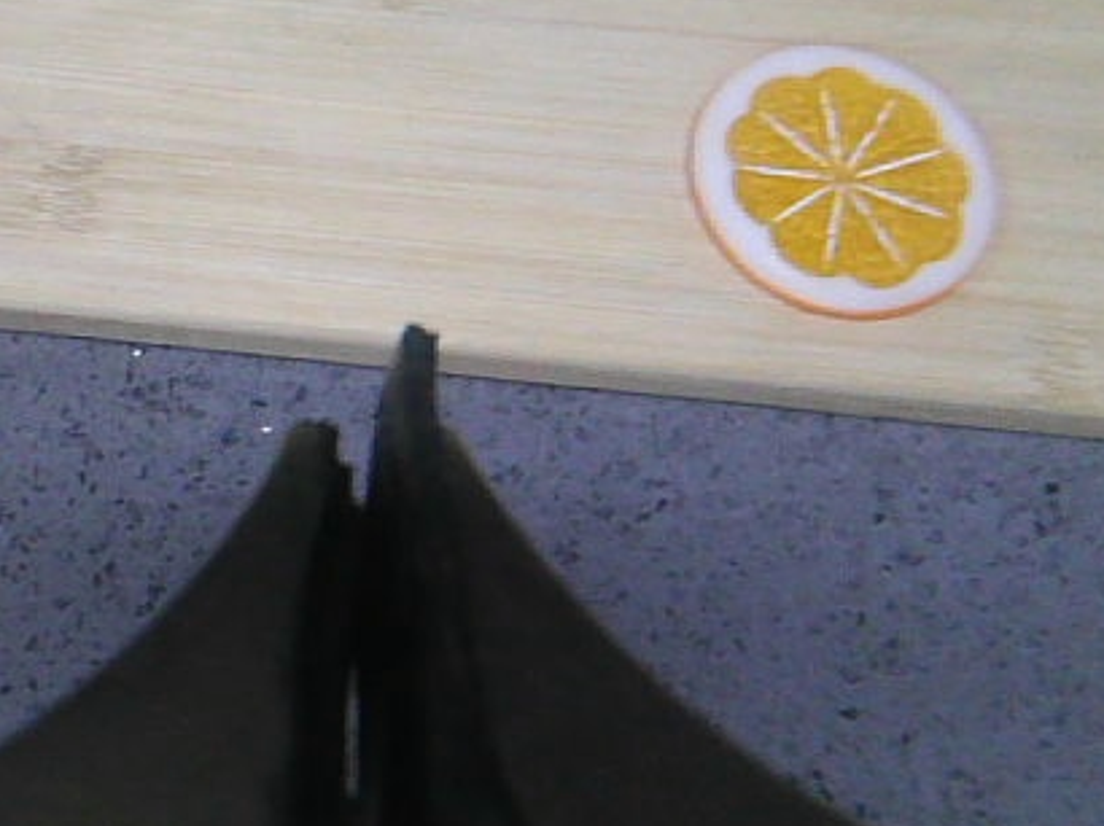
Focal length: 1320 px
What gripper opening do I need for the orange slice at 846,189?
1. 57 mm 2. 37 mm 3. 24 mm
1.
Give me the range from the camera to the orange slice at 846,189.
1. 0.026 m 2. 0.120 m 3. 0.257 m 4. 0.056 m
3.
